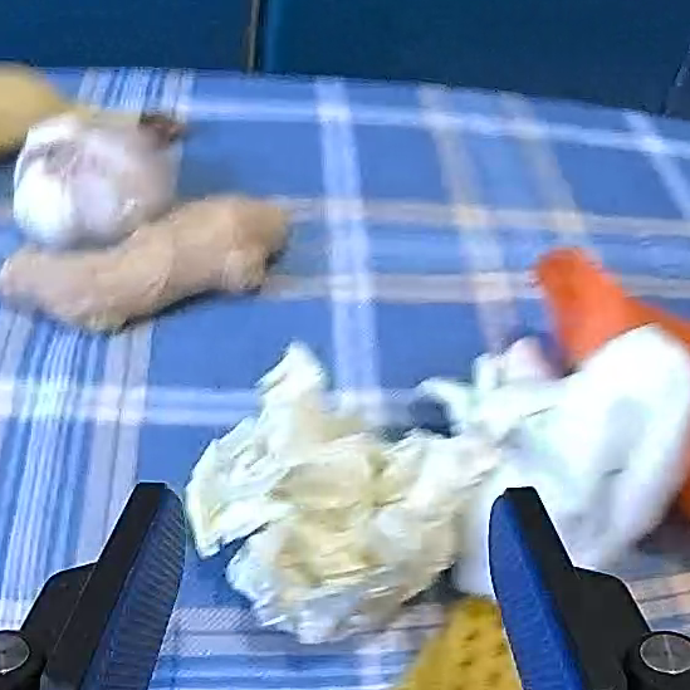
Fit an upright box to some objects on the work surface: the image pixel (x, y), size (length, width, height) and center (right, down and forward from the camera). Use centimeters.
- crumpled white paper: [336, 524], [5.7, 5.3, 4.2], [-0.6, 4.1, 16.9] cm

